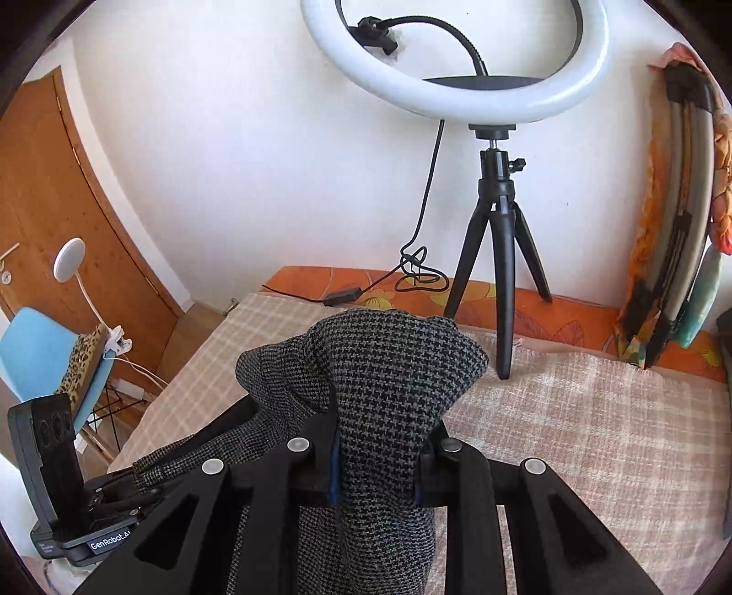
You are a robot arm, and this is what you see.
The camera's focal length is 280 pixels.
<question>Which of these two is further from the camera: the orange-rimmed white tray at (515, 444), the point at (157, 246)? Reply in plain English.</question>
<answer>I'd need a view that shows the orange-rimmed white tray, and this one doesn't.</answer>
